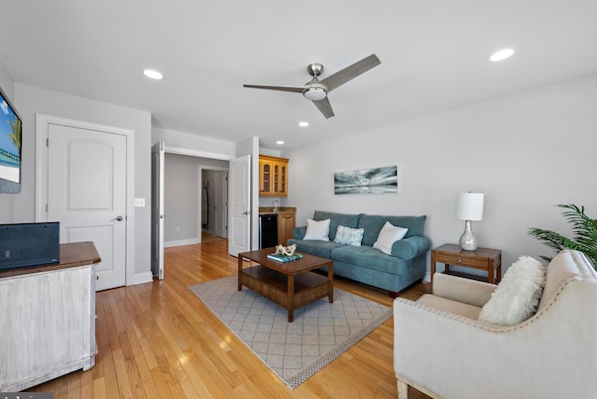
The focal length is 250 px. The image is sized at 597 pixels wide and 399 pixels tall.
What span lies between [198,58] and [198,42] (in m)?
0.23

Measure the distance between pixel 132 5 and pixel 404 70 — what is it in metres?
2.08

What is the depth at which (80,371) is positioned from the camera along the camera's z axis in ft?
5.44

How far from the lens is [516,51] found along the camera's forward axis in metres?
1.95

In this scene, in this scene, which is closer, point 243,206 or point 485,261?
point 485,261

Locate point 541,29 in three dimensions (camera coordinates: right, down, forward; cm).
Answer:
(166, -116, 170)

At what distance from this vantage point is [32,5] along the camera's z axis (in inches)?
61.3

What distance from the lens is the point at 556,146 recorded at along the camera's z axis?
2.51 meters

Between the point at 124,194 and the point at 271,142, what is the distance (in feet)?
8.95

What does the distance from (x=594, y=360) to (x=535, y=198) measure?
92.2 inches

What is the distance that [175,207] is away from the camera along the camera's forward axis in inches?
243

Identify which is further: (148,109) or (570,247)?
(148,109)

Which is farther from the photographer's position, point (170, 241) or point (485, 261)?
point (170, 241)

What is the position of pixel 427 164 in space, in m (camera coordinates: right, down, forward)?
(1.81, -0.49, 3.47)

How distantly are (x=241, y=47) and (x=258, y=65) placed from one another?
0.83ft

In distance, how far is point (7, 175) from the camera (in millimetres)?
1763

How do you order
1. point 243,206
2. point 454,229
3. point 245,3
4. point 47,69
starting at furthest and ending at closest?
point 243,206 → point 454,229 → point 47,69 → point 245,3

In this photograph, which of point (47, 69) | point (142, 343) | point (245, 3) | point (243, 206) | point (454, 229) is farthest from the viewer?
point (243, 206)

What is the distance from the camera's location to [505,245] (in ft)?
9.19

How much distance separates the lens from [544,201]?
2567 millimetres

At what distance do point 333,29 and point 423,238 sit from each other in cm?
270

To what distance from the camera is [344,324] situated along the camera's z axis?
2.29 m

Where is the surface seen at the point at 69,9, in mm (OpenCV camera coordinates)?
(-1414, -1175, 1579)
